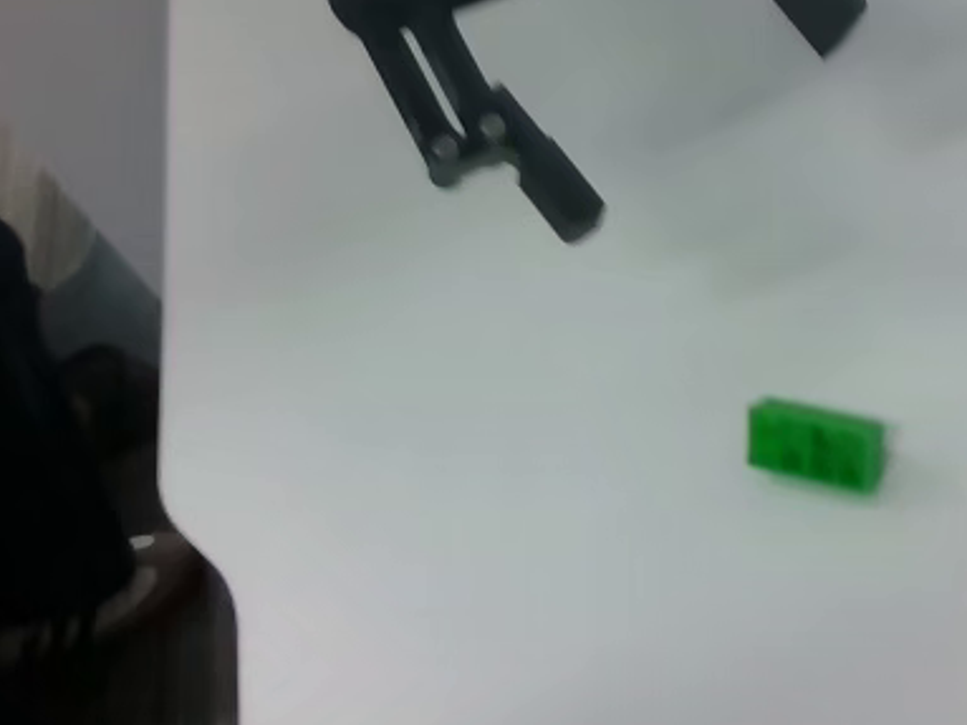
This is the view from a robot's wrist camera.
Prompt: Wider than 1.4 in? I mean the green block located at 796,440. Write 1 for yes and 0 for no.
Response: 0

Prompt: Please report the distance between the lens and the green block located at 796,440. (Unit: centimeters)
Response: 36.2 cm

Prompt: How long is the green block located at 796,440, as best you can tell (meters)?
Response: 0.032 m

